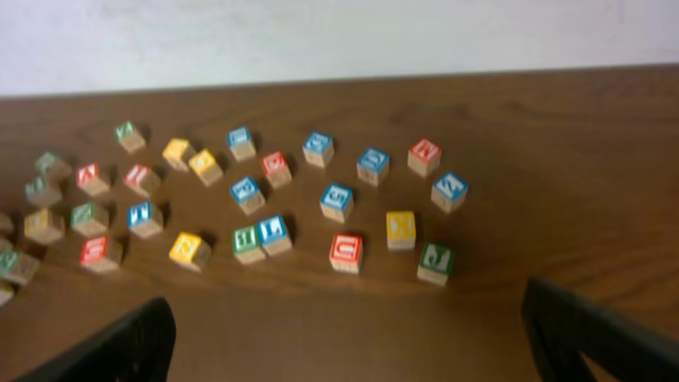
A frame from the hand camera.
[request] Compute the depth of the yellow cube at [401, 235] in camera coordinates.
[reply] ~370 millimeters.
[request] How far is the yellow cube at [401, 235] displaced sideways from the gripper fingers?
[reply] 68 millimeters to the right.
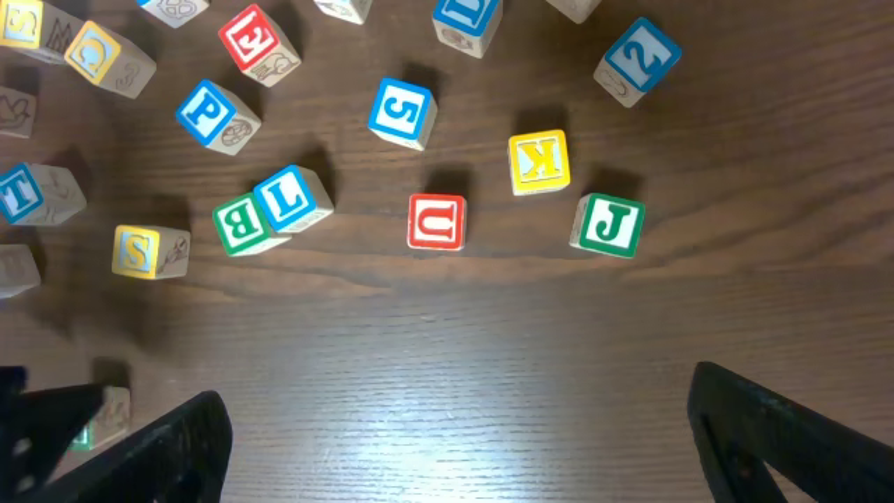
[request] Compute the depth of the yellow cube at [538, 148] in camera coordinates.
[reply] ~244 millimeters.
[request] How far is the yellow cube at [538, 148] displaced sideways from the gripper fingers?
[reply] 50 millimeters to the right.
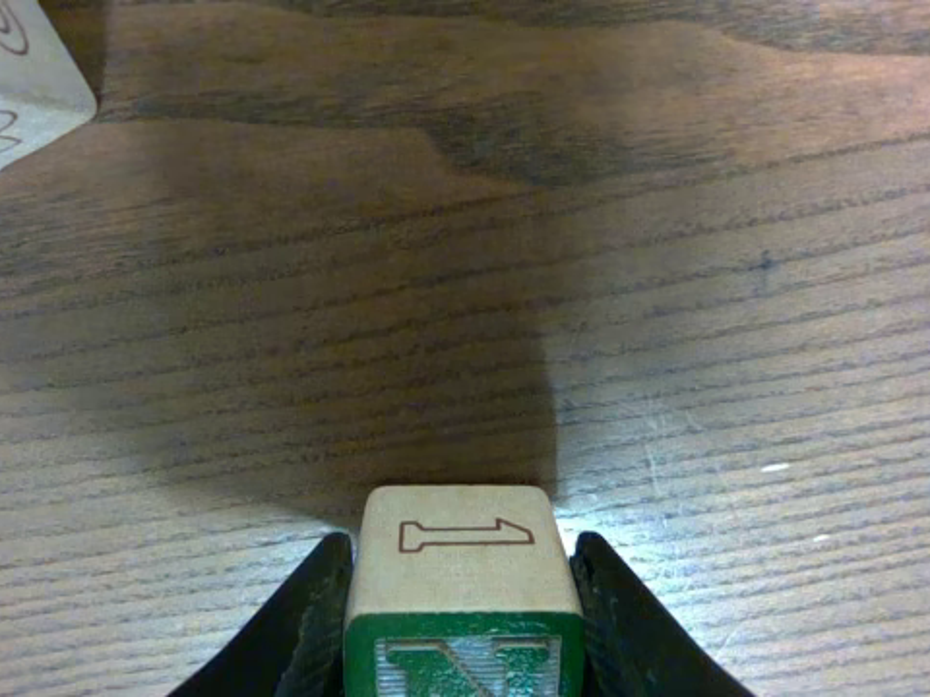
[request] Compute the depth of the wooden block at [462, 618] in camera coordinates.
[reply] ~76 millimeters.
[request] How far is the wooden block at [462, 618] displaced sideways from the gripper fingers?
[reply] 2 millimeters to the right.
